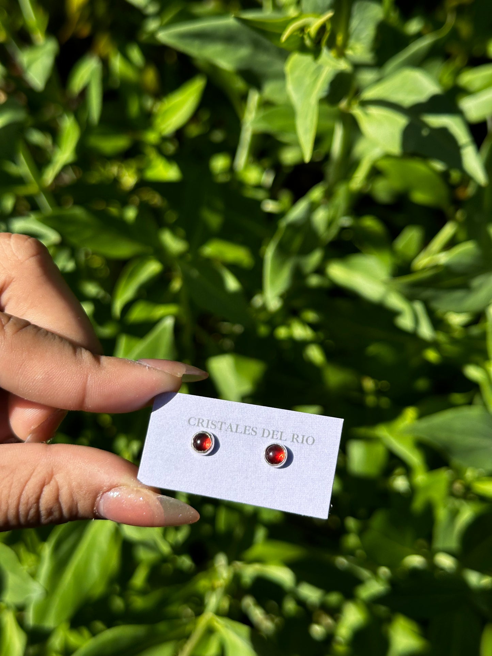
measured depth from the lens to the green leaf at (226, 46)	52.8 cm
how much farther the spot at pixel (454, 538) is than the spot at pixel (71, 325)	12.2 cm
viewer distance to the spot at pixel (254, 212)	62.9 cm
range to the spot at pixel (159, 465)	42.9 cm
